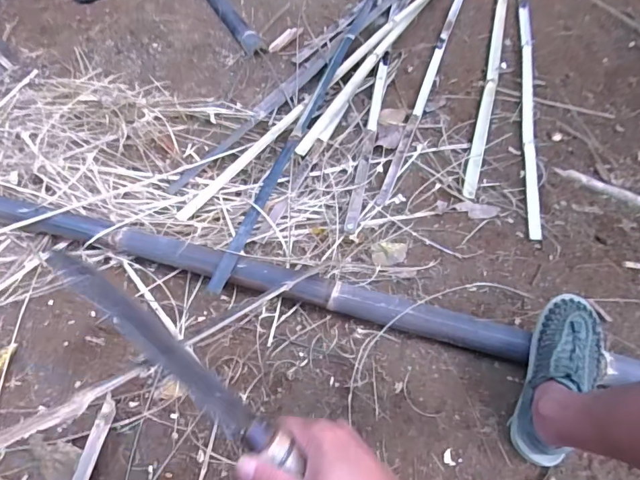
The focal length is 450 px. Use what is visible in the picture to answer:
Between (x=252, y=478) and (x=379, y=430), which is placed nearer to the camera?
(x=252, y=478)

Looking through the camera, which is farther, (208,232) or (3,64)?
(3,64)

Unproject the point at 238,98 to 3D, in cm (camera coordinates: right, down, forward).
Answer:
(-24.7, -42.8, 135.7)

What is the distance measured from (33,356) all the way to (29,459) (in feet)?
0.63

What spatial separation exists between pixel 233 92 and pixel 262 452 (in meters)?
1.23

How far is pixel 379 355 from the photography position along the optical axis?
840 mm

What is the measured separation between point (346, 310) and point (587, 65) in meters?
1.33

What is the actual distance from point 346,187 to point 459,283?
13.84 inches

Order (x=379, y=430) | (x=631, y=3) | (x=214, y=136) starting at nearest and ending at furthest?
(x=379, y=430) < (x=214, y=136) < (x=631, y=3)

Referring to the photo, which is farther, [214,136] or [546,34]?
[546,34]

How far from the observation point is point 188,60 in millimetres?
1486

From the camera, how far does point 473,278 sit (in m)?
0.97

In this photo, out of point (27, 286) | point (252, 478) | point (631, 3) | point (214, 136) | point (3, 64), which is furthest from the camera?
point (631, 3)

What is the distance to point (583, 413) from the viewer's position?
0.58 metres

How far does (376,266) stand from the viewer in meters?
0.97

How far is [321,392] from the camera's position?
797mm

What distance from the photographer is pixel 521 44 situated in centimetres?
153.2

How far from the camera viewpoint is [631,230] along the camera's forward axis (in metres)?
1.11

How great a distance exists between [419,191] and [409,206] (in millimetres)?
65

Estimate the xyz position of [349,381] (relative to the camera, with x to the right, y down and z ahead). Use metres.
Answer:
(0.054, 0.257, 0.813)

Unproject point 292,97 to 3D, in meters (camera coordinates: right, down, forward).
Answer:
(-0.082, -0.424, 1.334)

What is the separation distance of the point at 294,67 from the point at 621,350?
1.17 m

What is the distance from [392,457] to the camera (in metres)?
0.73
